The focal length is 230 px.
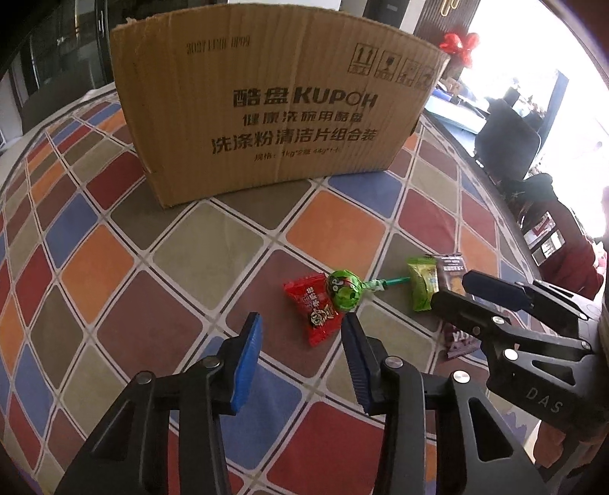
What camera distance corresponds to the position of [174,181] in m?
0.146

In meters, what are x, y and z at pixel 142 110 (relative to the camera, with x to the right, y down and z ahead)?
(-0.088, -0.082, 0.087)

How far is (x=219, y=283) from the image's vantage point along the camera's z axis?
0.152m

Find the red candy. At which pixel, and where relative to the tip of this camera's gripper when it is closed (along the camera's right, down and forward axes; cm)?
(312,308), offset (0.7, -0.5, 0.8)

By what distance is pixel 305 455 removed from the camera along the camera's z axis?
0.353 ft

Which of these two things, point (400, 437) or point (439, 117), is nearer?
point (400, 437)

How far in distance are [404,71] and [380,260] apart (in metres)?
0.151

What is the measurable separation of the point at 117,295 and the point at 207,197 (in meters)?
0.107

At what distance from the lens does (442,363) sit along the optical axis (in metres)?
0.147

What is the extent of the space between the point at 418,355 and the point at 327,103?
7.49 inches

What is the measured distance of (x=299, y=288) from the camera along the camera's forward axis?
0.481 ft

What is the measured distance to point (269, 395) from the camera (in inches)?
4.88

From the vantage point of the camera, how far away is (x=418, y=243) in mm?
196

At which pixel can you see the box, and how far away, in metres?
[274,103], 0.121 metres

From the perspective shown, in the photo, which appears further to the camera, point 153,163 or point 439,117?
point 439,117

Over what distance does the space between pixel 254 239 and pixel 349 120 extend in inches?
4.58

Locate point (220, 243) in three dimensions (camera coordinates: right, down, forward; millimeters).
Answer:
(-59, -11, 165)

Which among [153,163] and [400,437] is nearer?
[400,437]

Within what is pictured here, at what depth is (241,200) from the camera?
0.611ft
